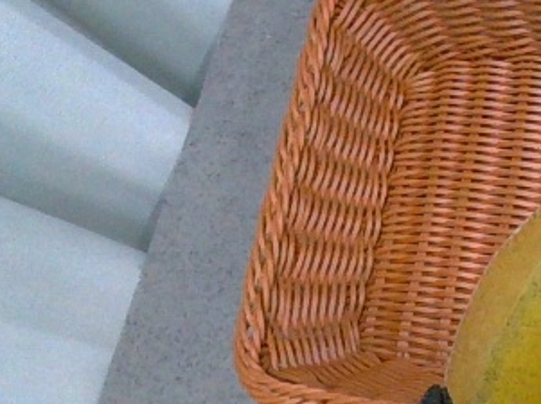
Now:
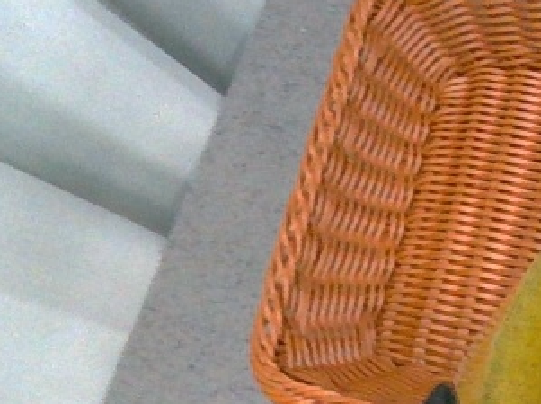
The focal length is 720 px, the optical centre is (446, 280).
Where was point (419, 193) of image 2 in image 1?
[393, 188]
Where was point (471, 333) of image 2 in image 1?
[454, 322]
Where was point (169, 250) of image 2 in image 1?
[149, 264]
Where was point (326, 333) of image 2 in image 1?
[309, 332]
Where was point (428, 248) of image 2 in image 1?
[405, 242]
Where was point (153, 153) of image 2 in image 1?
[127, 169]
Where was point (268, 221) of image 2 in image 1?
[245, 228]
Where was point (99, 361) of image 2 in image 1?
[86, 380]
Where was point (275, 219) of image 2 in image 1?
[252, 226]
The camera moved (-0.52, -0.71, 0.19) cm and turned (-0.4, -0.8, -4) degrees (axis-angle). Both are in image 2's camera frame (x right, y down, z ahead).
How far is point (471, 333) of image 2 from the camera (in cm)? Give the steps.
Match in image 1: (454, 322)
Lens distortion: small
Without the rotation = (454, 322) rotated by (0.4, 0.8, 4) degrees = (461, 318)
Shift in y = 318 - 333 = -15 px
Pixels from centre = 318 - 280 = 38 px
Depth = (focal length * move down - pixels from centre * move ahead) / shift = (720 * (-0.71) - 38 * 0.19) / (-15) = (-511.2 - 7.22) / (-15) = -518.42 / (-15) = 34.6 cm
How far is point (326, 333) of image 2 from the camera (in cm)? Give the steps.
Match in image 1: (309, 332)
Lens distortion: small
Without the rotation = (309, 332) rotated by (0.4, 0.8, 4) degrees = (316, 318)
Shift in y = 318 - 333 = -15 px
Pixels from centre = 318 - 280 = 38 px
Depth = (focal length * move down - pixels from centre * move ahead) / shift = (720 * (-0.71) - 38 * 0.19) / (-15) = (-511.2 - 7.22) / (-15) = -518.42 / (-15) = 34.6 cm
